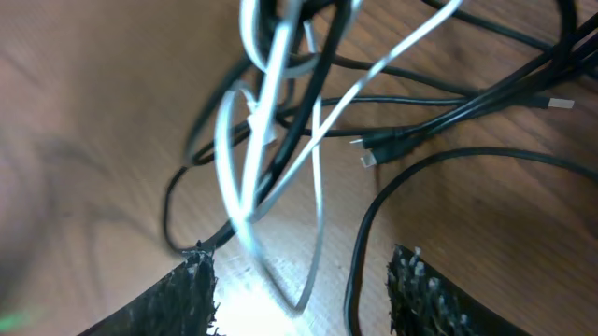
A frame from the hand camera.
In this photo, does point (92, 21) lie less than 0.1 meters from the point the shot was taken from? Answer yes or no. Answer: No.
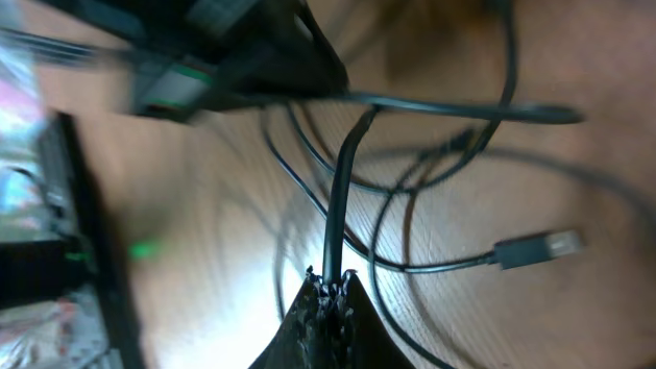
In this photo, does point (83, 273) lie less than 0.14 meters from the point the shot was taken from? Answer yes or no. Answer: No.
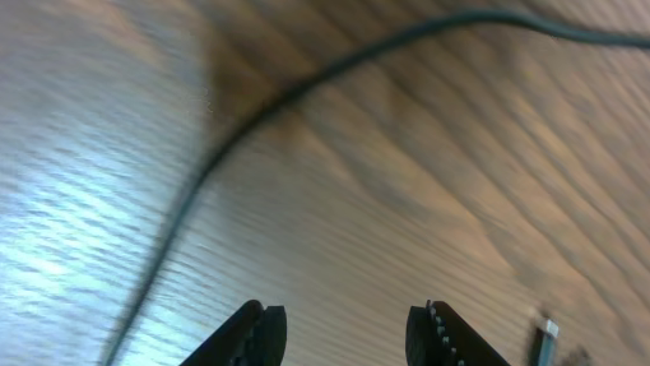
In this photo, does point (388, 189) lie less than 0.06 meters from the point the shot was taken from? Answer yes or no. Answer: No.
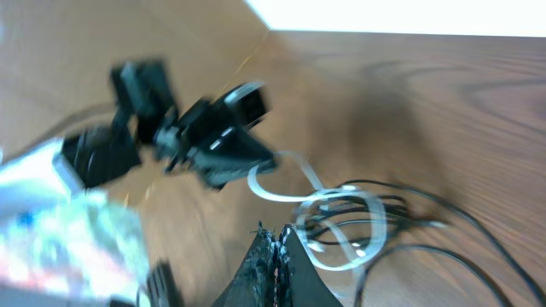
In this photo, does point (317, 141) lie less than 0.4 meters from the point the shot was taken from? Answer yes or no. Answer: No.
